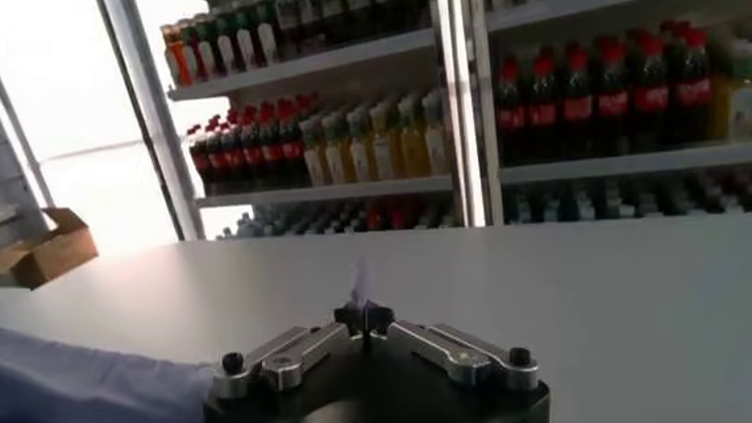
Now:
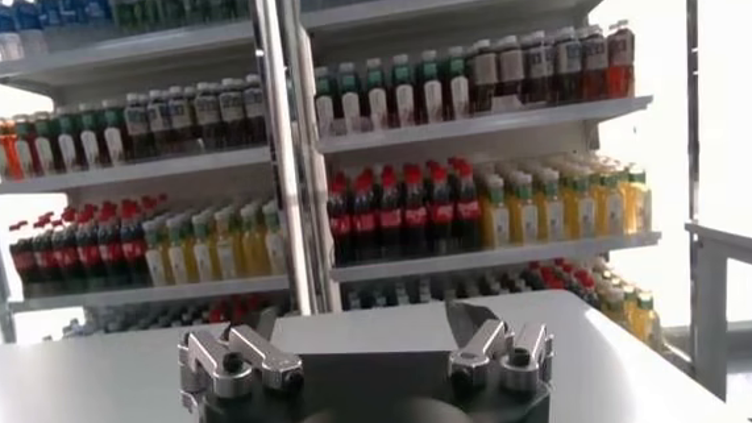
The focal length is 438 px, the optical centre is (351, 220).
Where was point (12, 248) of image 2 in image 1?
[191, 150]
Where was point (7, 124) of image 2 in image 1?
[173, 31]
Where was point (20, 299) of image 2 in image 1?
[203, 196]
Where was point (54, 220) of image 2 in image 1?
[221, 123]
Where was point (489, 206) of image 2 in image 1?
[725, 85]
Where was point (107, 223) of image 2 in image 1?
[266, 124]
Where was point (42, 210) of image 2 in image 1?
[211, 113]
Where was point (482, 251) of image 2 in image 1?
[705, 146]
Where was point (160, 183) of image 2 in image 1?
[311, 81]
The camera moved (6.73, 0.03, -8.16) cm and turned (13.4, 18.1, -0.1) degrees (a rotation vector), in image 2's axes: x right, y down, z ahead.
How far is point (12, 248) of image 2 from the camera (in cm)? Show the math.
In image 1: (191, 150)
Lens distortion: small
Corrected for the turn = (191, 150) rotated by (-13.4, -18.1, 0.1) degrees = (10, 250)
Shift in x = 10 - 12 = -2 px, too small to triangulate
Estimated depth ≈ 130.2 cm
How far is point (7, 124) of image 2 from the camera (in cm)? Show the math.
In image 1: (173, 31)
Lens distortion: small
Corrected for the turn = (173, 31) rotated by (-13.4, -18.1, 0.1) degrees = (5, 119)
Shift in y = 119 - 124 = -5 px, too small to triangulate
Estimated depth ≈ 129.1 cm
